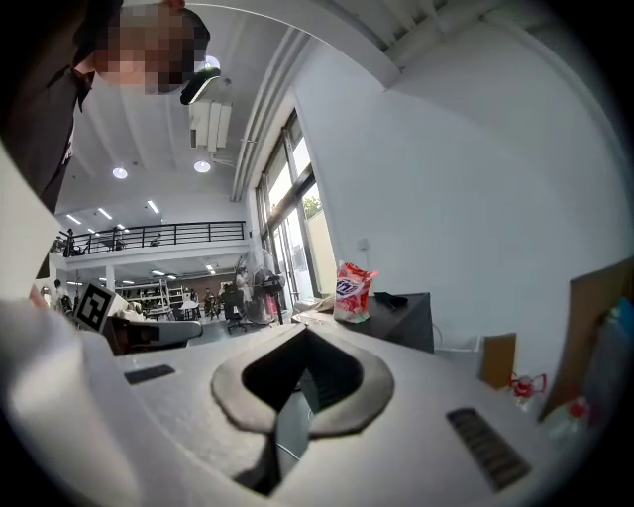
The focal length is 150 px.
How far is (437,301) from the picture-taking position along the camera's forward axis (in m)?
0.776

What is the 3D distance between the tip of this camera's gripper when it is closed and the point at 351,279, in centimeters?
56.8

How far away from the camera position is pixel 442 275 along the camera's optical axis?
0.746 m

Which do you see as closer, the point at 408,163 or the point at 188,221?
the point at 408,163

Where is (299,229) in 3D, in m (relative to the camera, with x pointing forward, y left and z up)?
(2.687, 0.192, 0.426)

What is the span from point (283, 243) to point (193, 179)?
4800 mm

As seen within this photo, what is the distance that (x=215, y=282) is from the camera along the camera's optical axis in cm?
555.0

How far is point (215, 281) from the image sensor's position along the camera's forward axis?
555.4 cm

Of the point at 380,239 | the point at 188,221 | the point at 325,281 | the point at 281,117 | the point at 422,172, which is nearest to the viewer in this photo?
the point at 422,172

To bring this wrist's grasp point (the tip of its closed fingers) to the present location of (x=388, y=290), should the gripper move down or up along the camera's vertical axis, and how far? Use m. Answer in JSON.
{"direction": "down", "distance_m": 0.249}

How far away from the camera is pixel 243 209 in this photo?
18.767 ft

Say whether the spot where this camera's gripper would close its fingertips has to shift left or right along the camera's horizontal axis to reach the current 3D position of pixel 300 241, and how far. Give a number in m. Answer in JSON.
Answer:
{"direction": "left", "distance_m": 0.172}

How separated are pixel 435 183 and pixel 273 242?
143.42 inches

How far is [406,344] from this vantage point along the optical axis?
424 mm

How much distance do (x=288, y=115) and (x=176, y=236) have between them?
204.64 inches

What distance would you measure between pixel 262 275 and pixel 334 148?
1514 mm

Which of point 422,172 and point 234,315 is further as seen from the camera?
point 234,315

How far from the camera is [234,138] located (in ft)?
11.395

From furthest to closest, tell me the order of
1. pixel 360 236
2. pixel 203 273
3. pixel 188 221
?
pixel 203 273 → pixel 188 221 → pixel 360 236

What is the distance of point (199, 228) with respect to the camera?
15.615 ft

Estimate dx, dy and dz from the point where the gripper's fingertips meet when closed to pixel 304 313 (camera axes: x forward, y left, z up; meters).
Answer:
(0.771, 0.027, -0.320)

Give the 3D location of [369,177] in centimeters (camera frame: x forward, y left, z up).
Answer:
(110.4, -49.1, 61.6)

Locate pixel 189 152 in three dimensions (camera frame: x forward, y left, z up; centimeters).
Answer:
(333.7, 372.2, 311.7)

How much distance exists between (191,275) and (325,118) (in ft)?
22.145

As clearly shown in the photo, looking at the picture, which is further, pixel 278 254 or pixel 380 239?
pixel 278 254

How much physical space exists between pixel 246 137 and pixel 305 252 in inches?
132.95

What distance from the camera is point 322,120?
144.9 centimetres
